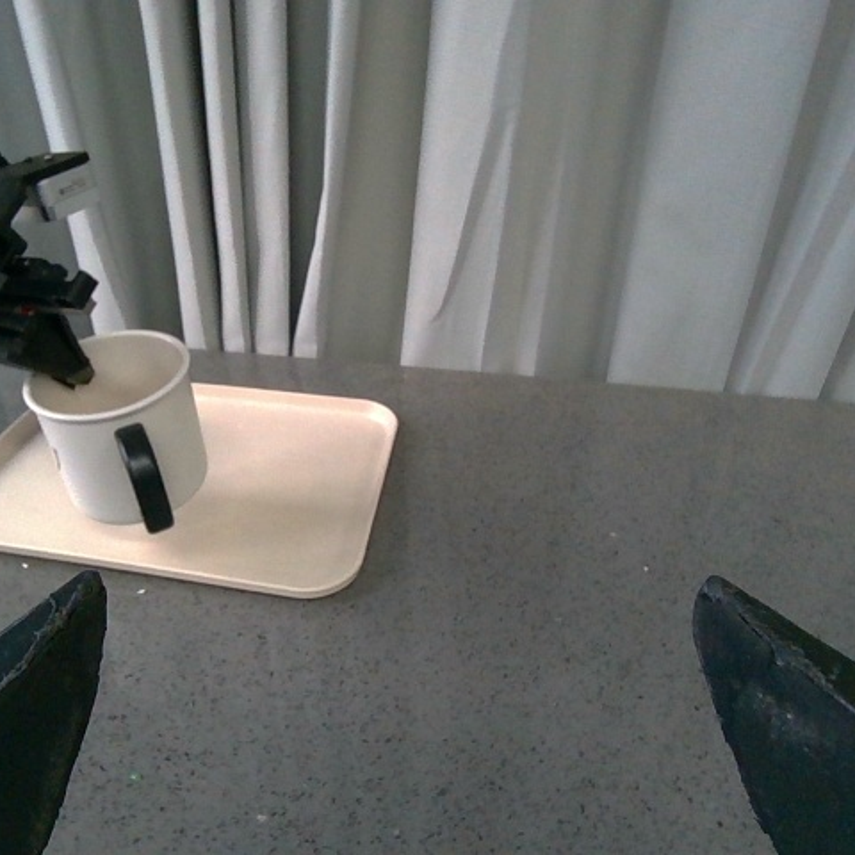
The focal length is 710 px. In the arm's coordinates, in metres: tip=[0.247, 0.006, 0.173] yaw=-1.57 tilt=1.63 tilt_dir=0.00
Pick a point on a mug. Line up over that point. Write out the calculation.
Mug: pixel (122, 431)
Spot straight below the gripper: below the picture
Error right in the picture ≈ -0.133 m
Error up in the picture ≈ 0.276 m
Picture right, in the arm's axes = (cos(yaw), sin(yaw)) = (cos(-1.57), sin(-1.57)) = (0.001, -1.000)
Picture up, in the arm's axes = (-sin(yaw), cos(yaw)) = (1.000, 0.001)
Move = error right × picture right + error up × picture up = -0.133 × (0.001, -1.000) + 0.276 × (1.000, 0.001) = (0.276, 0.133) m
Goal = tip + move = (0.247, 0.006) + (0.276, 0.133) = (0.523, 0.139) m
Distance to move = √(0.276² + 0.133²) = 0.306 m
Lined up to begin with (within 0.02 m)? 0.306 ≥ 0.02, so no
